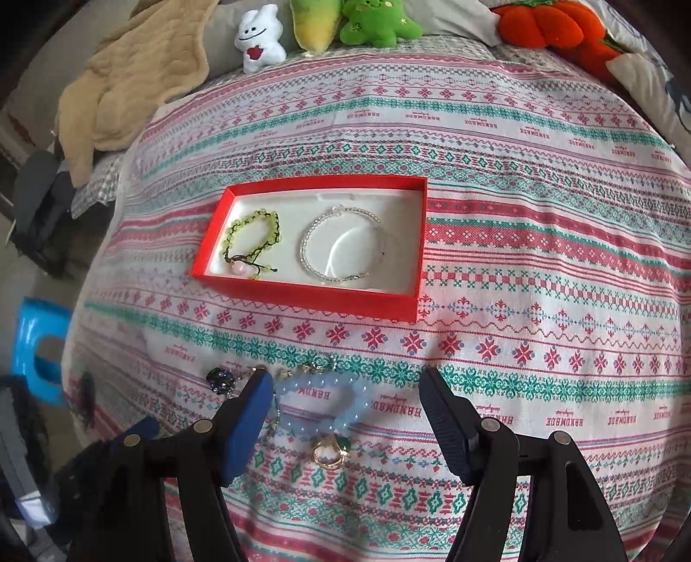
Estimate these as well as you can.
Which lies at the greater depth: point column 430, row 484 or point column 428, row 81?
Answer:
point column 428, row 81
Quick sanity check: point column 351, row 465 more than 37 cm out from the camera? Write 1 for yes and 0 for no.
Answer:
0
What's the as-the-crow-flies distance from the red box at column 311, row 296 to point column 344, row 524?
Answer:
approx. 17 cm
